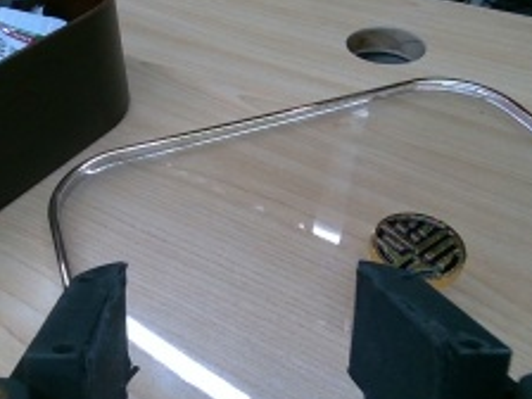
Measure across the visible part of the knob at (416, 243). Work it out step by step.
True size ≈ 3.3 cm
Opposite edges: (375, 226), (465, 264)
Apparent size = √((465 − 375)² + (264 − 226)²) = 98 px
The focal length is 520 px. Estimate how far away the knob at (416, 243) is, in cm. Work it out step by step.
Distance from the camera = focal length × true size ÷ apparent size = 520 × 3.3 ÷ 98 = 17.5 cm
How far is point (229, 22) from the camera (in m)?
0.366
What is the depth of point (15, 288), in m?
0.216
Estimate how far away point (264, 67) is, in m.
0.324
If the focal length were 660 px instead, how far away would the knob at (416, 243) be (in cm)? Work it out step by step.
Distance from the camera = focal length × true size ÷ apparent size = 660 × 3.3 ÷ 98 = 22.2 cm
